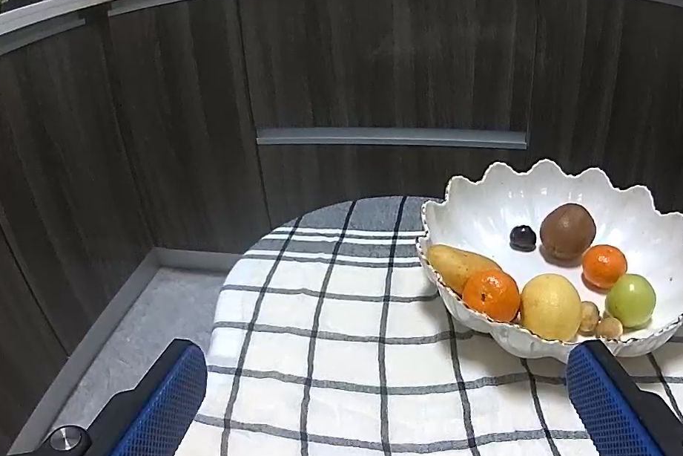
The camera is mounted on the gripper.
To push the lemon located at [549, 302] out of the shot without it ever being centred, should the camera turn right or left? left
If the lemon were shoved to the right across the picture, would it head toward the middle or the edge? the edge
